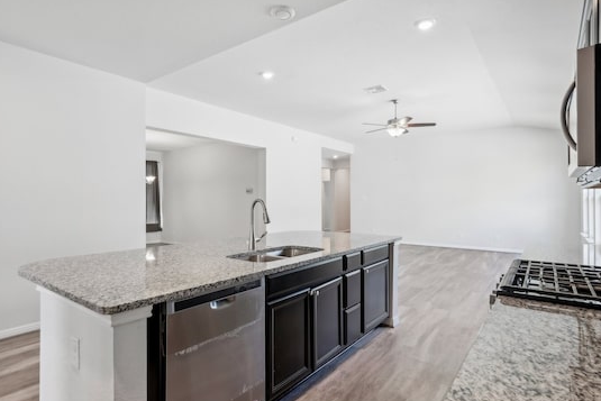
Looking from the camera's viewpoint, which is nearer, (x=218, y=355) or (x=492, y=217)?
(x=218, y=355)

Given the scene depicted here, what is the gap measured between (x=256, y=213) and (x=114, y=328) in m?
5.90

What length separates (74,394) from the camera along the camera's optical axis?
142cm

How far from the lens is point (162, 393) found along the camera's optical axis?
1.38 m

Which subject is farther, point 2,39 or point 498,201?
point 498,201

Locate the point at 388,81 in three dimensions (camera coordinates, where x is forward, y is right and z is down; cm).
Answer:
(464, 117, -159)

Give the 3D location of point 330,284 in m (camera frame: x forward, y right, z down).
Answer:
(2.41, 0.21, 0.60)

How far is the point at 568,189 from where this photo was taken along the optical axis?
7225 mm

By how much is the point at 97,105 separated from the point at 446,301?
4.68 m

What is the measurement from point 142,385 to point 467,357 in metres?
1.19

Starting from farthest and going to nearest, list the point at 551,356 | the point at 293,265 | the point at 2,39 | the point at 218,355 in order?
1. the point at 2,39
2. the point at 293,265
3. the point at 218,355
4. the point at 551,356

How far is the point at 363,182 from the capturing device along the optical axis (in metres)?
9.98

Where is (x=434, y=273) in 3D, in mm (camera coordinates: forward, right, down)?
(5668, 2204, 1211)

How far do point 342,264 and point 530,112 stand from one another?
5.70 meters

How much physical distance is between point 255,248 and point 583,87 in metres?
2.11

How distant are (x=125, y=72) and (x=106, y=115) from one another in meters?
0.54

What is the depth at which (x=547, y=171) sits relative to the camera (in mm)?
7418

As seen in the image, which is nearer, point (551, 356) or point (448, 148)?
point (551, 356)

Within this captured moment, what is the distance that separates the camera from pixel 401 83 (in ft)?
15.5

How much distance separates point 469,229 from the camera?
8.31 m

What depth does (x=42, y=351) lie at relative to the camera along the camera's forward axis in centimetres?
164

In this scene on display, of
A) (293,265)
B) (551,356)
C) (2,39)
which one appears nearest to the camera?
(551,356)

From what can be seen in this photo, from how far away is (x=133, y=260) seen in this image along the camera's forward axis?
6.77 feet
